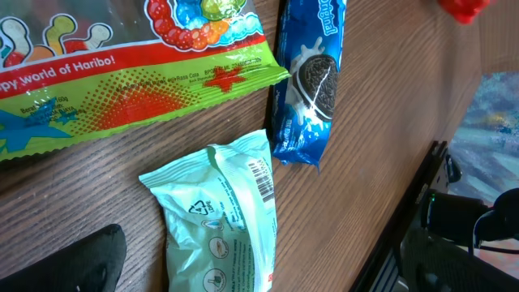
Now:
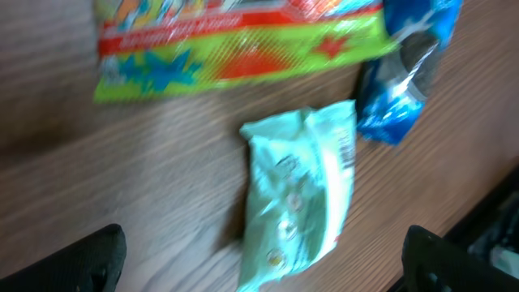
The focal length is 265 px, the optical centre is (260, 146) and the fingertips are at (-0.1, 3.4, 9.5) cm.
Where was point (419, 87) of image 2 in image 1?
[323, 108]
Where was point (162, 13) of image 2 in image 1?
[3, 58]
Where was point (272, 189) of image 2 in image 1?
[191, 238]
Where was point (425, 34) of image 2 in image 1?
[320, 58]
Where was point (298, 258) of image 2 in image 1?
out of view
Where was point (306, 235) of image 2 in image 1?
[237, 282]
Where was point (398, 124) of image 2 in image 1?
[312, 145]
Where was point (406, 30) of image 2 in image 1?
[303, 55]
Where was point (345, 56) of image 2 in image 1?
[241, 87]
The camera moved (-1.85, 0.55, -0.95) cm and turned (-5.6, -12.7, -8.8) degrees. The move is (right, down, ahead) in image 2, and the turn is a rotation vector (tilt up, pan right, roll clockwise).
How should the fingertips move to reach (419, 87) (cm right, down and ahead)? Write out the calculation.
Match in image 1: (323, 108)
Lens distortion: small, but the parallax is too slight for a reliable depth
Estimated depth ≈ 17.8 cm
Right of the camera ≈ 10.9 cm
Down from the camera ≈ -4.0 cm
From the fingertips = (right, down, depth) - fingertips = (10.9, -4.0, 17.8) - (-0.1, 3.4, 9.5) = (11.0, -7.4, 8.3) cm
Between the fingers? no
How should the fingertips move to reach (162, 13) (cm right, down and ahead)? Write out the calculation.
Match in image 1: (3, 58)
Lens distortion: small
Without the rotation = (3, 58) rotated by (5.6, 12.7, 8.8) degrees = (106, 15)
Disparity in x = 106 - 162 = -56 px
Pixels from centre = 106 - 260 = -154 px
Depth = (focal length * move right - pixels from centre * move ahead) / disparity = (265 * (-1.85) - (-154) * (-0.95)) / (-56) = (-490.25 - 146.3) / (-56) = -636.55 / (-56) = 11.4 cm
Right of the camera = (x - centre x) * depth / focal length = (162 - 260) * 11.4 / 265 = -4.2 cm
Down from the camera = (y - centre y) * depth / focal length = (13 - 146) * 11.4 / 265 = -5.7 cm
From the fingertips = (right, down, depth) - fingertips = (-4.2, -5.7, 11.4) - (-0.1, 3.4, 9.5) = (-4.1, -9.1, 1.9) cm
Between the fingers? no
